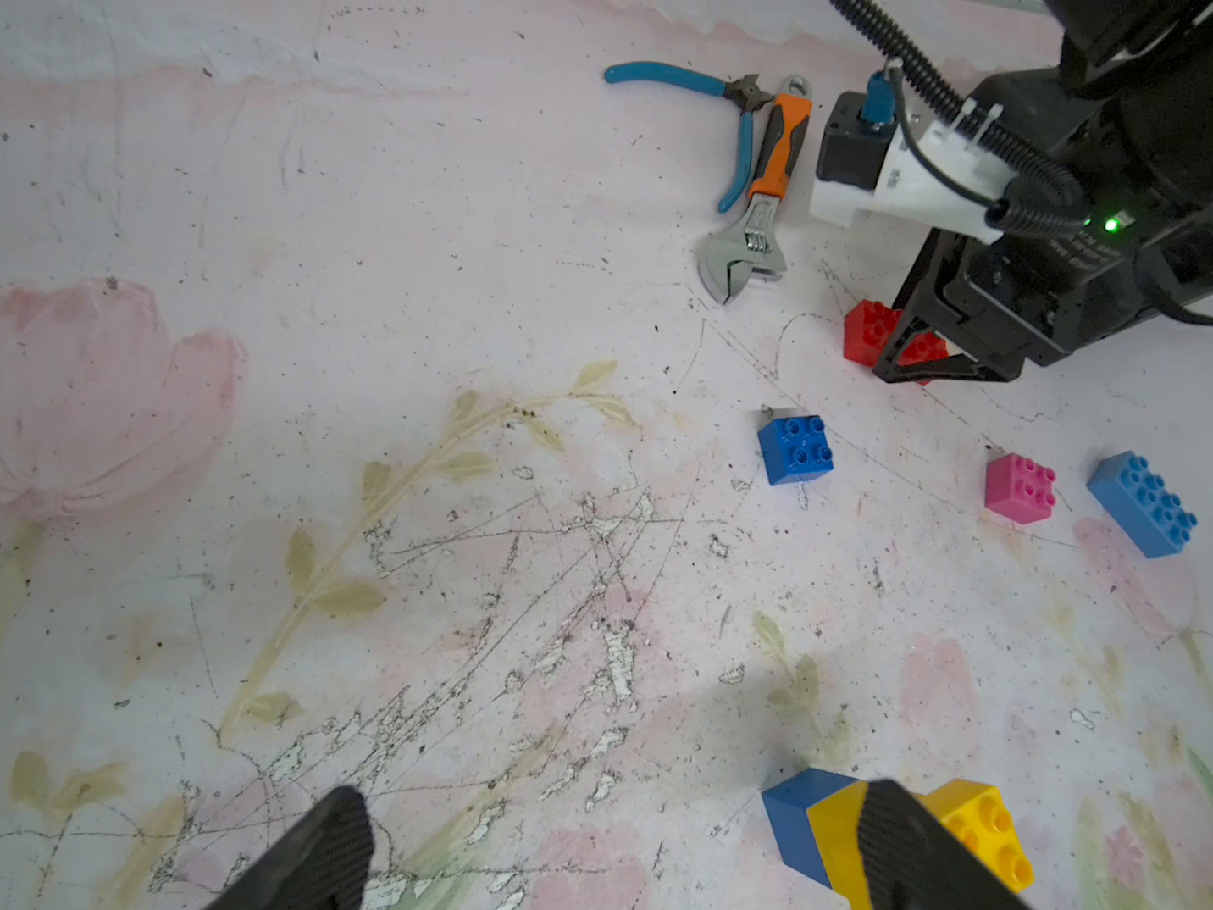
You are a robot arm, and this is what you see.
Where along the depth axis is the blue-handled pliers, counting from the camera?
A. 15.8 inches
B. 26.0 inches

A

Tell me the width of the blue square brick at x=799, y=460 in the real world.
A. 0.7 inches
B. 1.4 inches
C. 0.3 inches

B

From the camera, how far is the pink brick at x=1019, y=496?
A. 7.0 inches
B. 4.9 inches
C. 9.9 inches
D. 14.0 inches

D

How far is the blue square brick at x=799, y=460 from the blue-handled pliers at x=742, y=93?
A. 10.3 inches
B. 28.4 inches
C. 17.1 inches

A

